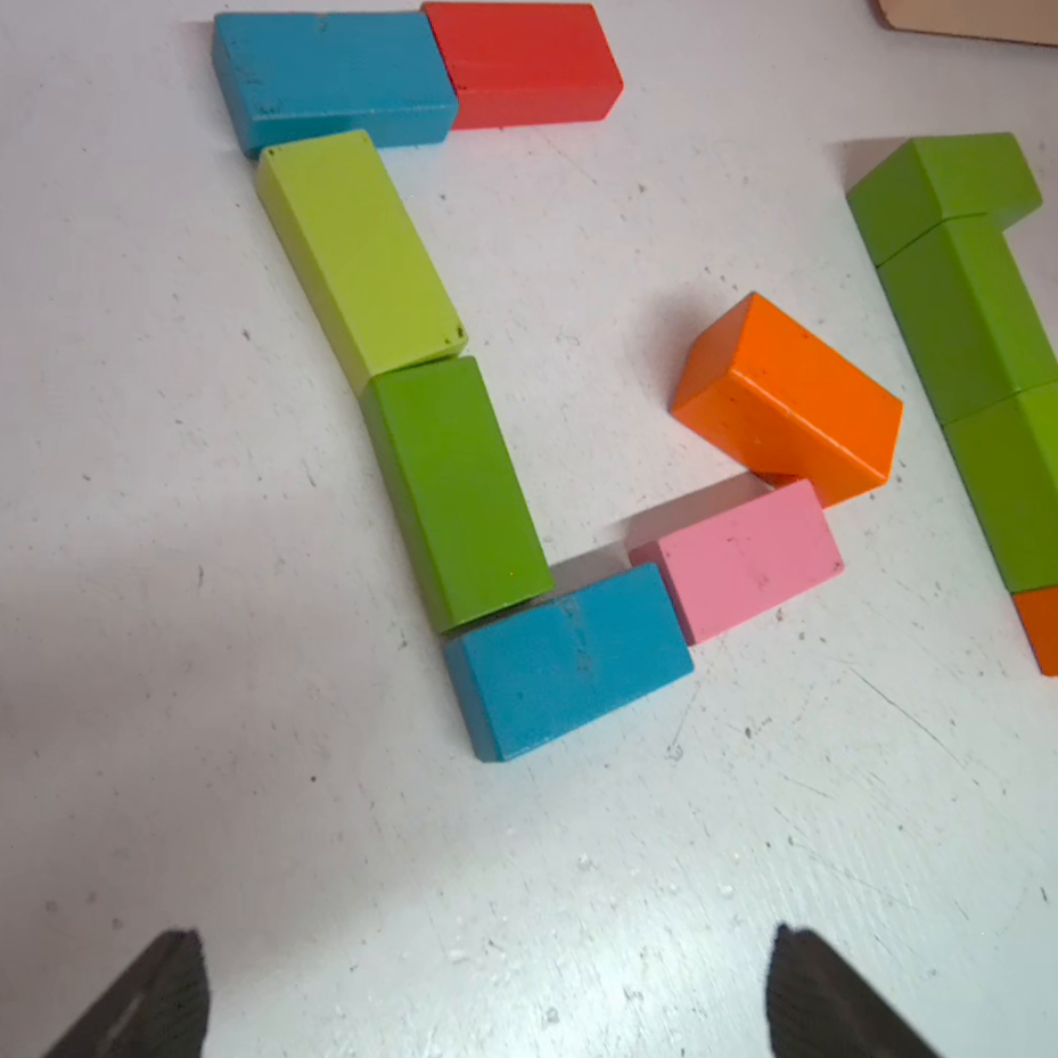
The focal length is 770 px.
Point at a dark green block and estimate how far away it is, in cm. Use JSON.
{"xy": [427, 404], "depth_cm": 18.9}
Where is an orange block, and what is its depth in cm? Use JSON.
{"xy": [769, 395], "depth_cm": 21.3}
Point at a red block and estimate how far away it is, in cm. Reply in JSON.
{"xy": [526, 58], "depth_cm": 22.7}
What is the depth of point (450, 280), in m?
0.217
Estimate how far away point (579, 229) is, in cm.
23.9
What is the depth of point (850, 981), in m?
0.081
